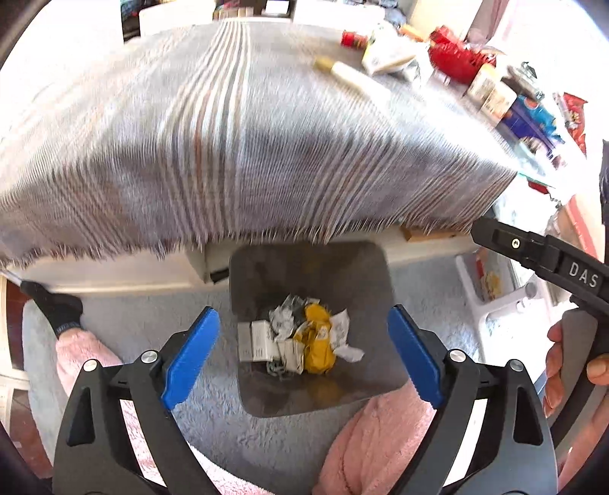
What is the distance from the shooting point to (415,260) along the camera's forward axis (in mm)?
571

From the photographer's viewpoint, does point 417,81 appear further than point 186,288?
No

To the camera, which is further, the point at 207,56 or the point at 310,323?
the point at 310,323

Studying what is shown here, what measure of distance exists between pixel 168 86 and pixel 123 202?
0.374 feet

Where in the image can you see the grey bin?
(267, 400)

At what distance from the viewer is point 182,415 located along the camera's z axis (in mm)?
328

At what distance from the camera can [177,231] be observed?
0.21 meters

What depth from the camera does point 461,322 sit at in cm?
52.2

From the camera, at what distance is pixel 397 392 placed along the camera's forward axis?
32.8 cm

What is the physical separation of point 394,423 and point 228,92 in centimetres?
48.4

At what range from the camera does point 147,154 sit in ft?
0.40

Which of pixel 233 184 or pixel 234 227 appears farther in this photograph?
pixel 234 227

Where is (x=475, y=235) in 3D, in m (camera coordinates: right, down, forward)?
(0.111, -0.006, 0.124)

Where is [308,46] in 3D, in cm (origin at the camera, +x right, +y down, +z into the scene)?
(0.4, -29.6, 25.6)

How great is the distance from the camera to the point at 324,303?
16.59 inches

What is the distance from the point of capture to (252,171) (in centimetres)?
16.3

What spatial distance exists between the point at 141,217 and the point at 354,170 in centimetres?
19.1

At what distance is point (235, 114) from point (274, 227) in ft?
0.42
